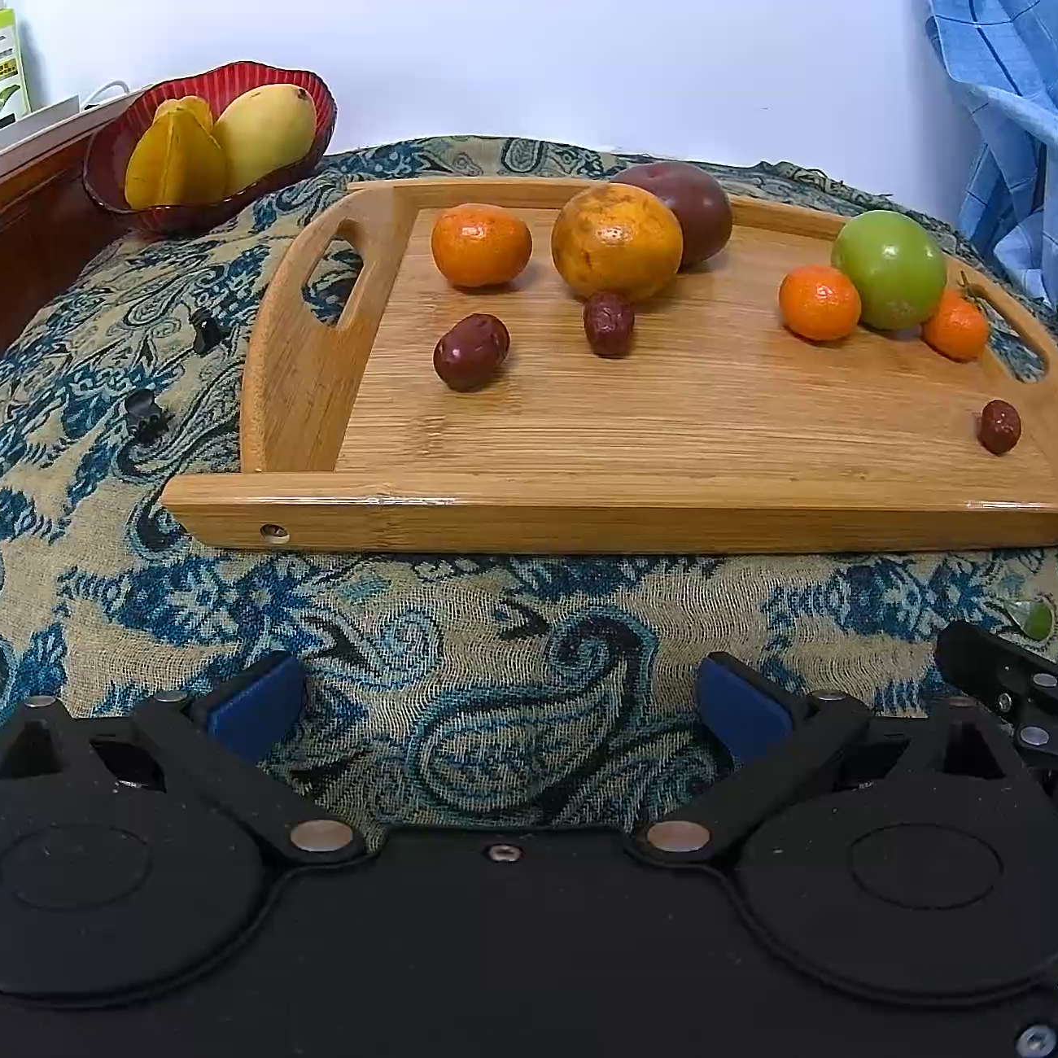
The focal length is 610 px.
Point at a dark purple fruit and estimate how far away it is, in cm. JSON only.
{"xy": [472, 351], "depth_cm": 19.4}
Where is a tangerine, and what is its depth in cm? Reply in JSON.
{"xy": [481, 244], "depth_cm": 22.8}
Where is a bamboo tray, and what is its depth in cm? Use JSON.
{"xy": [730, 435], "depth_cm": 19.1}
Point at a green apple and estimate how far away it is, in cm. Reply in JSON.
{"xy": [888, 255], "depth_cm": 21.2}
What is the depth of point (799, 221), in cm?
31.4
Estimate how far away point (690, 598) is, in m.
0.162
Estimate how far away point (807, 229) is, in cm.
31.6
